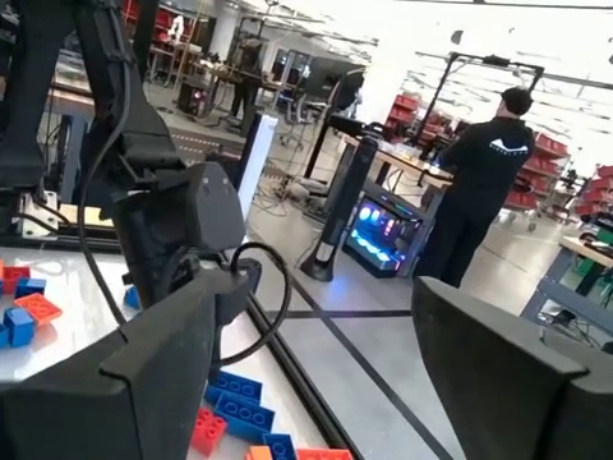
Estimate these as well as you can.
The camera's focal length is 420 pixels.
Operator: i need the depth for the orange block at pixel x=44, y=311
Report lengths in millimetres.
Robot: 493
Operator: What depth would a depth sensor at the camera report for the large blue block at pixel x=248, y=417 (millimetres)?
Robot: 449
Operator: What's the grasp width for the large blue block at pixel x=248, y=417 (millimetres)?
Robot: 37
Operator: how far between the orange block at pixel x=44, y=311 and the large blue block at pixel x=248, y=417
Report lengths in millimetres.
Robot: 271
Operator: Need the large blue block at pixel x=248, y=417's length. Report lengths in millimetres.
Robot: 65
